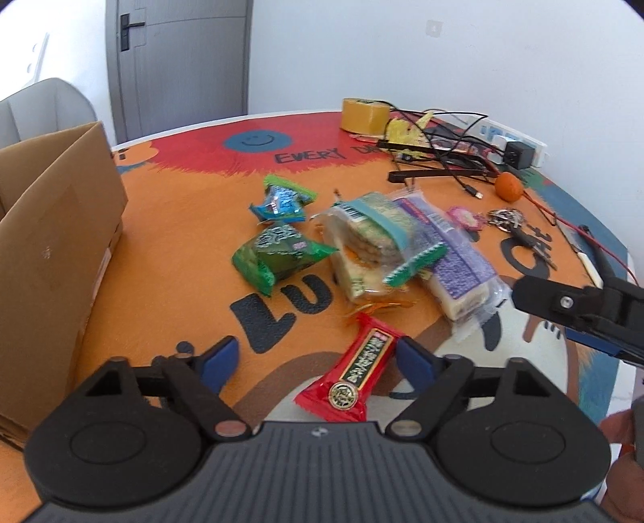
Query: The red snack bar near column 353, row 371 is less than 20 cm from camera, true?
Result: yep
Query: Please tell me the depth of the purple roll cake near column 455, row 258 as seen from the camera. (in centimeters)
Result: Estimated at 19.3 cm.
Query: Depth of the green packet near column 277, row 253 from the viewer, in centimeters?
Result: I'd estimate 17.7 cm.
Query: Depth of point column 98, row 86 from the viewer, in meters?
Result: 1.091 m from the camera.
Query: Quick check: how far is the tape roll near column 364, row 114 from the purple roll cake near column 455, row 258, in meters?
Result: They're about 0.328 m apart.
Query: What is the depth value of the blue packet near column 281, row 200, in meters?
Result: Around 0.230 m.
